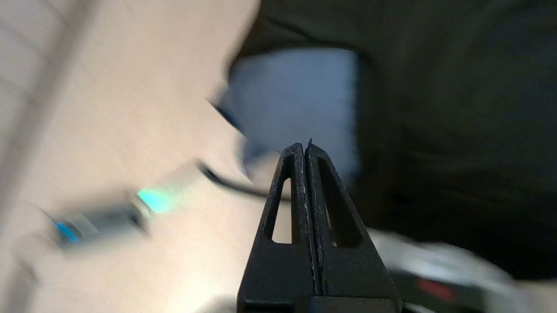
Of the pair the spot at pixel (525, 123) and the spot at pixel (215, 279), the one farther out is the spot at pixel (215, 279).
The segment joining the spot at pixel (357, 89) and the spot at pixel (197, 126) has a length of 68.9 centimetres.
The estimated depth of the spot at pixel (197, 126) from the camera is 92.0 centimetres.
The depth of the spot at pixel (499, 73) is 30.2 centimetres.
